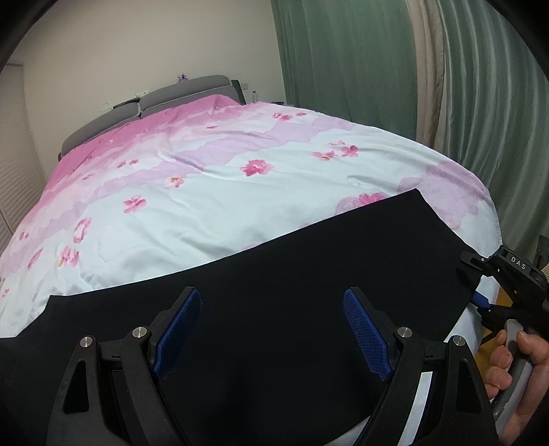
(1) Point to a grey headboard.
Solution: (x=148, y=103)
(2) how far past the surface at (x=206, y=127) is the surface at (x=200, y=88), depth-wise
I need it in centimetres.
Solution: 81.6 cm
